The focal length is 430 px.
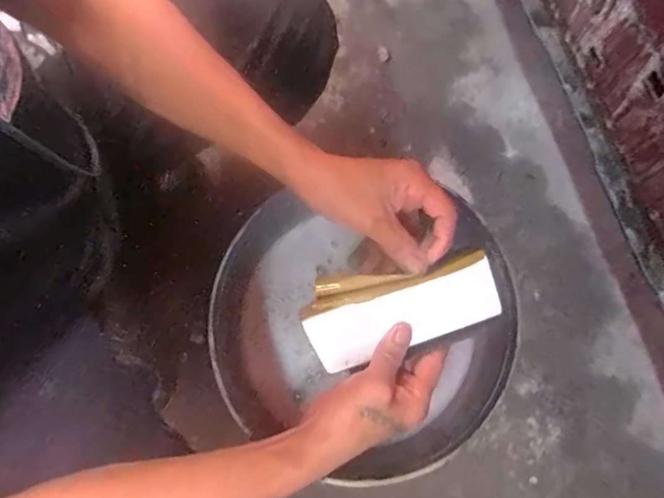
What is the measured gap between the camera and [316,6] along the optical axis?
1.700 ft

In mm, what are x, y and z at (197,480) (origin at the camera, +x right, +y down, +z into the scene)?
(-95, 164, 307)

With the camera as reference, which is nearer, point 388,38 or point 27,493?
point 27,493

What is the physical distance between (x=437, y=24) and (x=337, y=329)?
70.5 centimetres

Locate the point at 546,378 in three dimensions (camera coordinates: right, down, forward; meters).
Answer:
(0.340, 0.205, 0.689)

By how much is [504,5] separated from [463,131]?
0.884 feet

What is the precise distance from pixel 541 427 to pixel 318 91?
602 millimetres

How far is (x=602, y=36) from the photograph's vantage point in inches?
14.26

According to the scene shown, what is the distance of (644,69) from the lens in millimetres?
330

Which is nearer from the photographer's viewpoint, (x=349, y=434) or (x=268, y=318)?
(x=349, y=434)

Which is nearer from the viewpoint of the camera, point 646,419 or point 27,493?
point 27,493

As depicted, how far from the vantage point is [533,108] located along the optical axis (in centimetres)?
79.0

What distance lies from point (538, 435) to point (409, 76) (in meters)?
0.651

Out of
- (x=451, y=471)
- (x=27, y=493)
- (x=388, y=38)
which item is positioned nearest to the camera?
(x=27, y=493)

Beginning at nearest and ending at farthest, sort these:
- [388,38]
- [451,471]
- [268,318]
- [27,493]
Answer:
[27,493] → [268,318] → [451,471] → [388,38]

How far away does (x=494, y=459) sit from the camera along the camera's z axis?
66.8 centimetres

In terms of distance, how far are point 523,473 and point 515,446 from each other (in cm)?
4.0

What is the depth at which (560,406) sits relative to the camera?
2.234 feet

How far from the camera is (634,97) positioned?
0.348m

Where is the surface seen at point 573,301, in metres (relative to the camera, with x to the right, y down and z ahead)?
(0.403, 0.088, 0.724)

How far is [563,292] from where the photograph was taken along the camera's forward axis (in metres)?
0.731

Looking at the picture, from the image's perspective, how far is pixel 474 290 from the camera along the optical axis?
0.371 metres

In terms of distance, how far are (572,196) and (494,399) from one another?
0.518 meters
